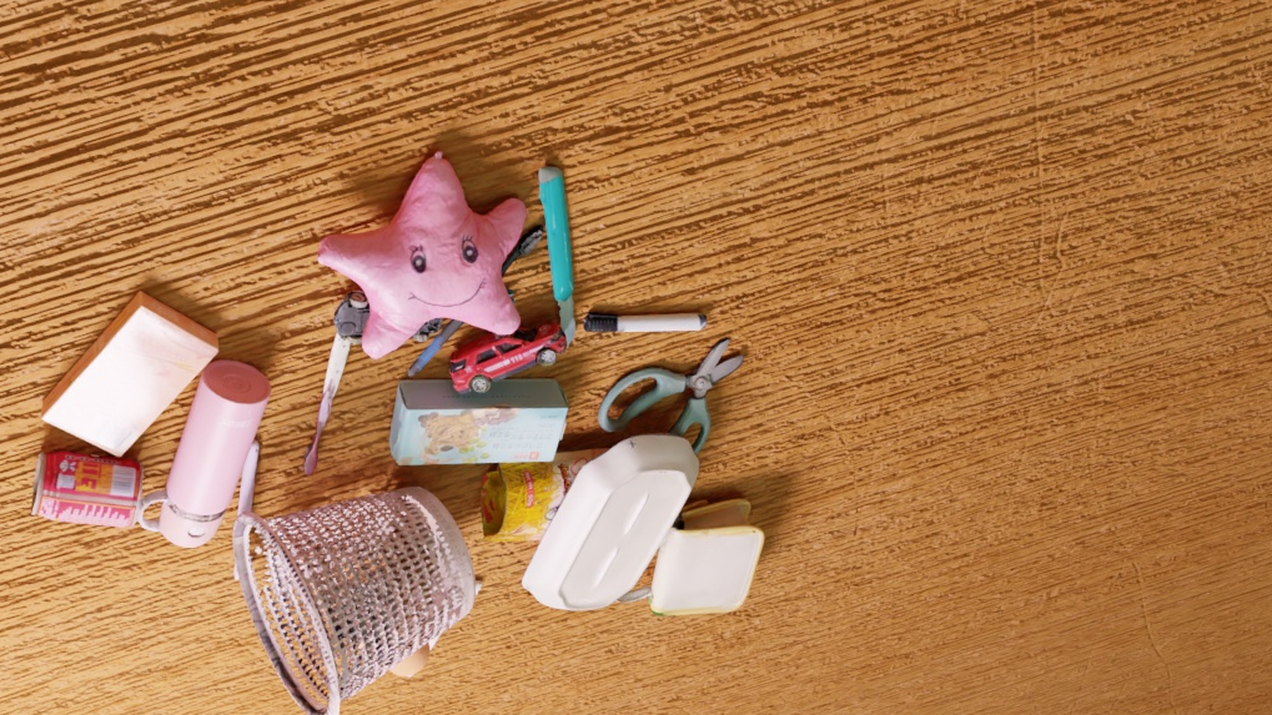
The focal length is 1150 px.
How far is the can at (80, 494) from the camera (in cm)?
109.3
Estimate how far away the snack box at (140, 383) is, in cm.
104.5
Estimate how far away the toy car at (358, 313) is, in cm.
106.4
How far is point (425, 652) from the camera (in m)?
1.40
